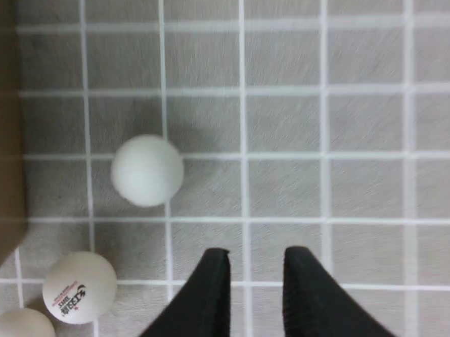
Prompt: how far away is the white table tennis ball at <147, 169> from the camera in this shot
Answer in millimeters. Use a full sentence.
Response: From the lens, the white table tennis ball at <147, 169> is about 247 millimeters away.

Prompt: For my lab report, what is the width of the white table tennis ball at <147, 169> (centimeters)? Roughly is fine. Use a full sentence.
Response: The white table tennis ball at <147, 169> is approximately 4 centimeters in width.

